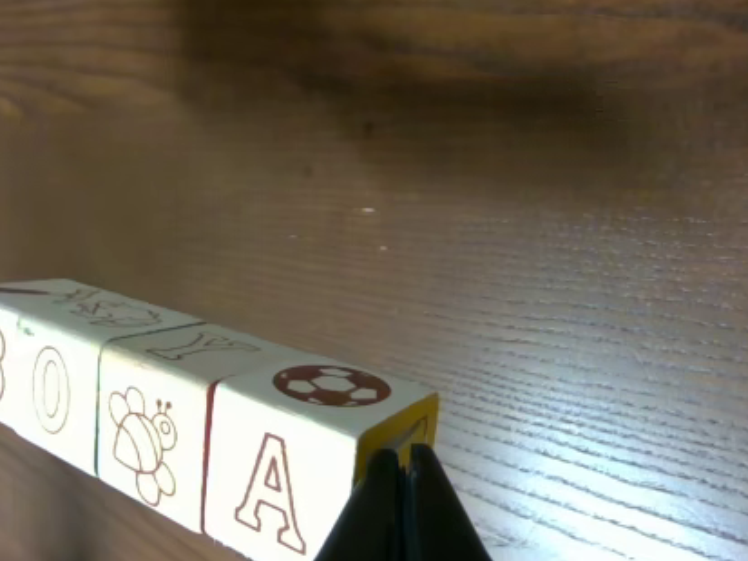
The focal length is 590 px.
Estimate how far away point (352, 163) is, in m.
0.252
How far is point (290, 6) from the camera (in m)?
0.263
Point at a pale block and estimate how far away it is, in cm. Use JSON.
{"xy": [163, 366], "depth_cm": 11.4}
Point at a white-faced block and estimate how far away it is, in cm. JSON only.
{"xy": [308, 411], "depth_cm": 10.0}
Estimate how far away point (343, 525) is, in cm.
6.9
